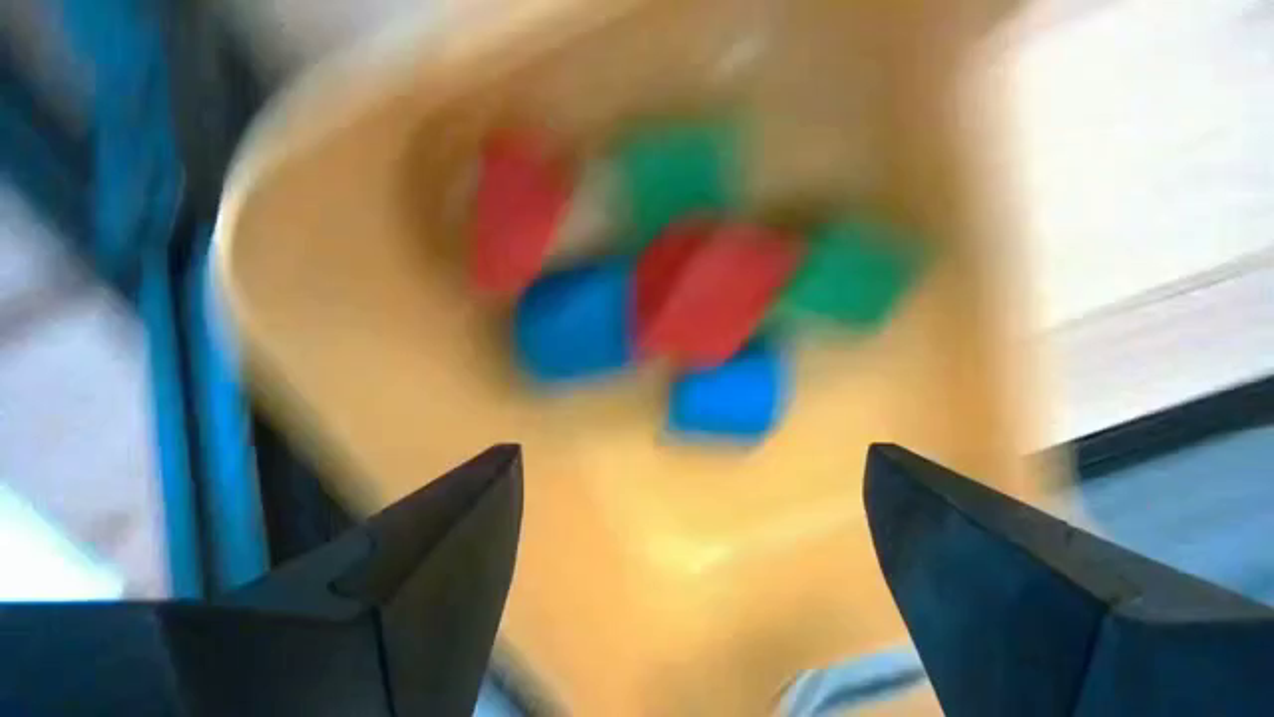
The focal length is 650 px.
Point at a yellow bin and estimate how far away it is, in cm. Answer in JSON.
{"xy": [687, 518], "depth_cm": 24.5}
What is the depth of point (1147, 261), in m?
0.198
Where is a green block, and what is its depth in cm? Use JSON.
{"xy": [850, 281], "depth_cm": 17.3}
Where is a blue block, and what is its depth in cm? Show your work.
Position in the image: (572, 341)
Edge pixels: (514, 324), (627, 321)
Apparent span = √((627 − 514)² + (324 − 321)²) = 113 px
Physical span ≈ 3.2 cm
Distance = focal length × physical span ÷ apparent span = 650 × 3.2 ÷ 113 = 18.4 cm
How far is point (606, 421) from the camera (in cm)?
21.8
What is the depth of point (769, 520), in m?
0.249
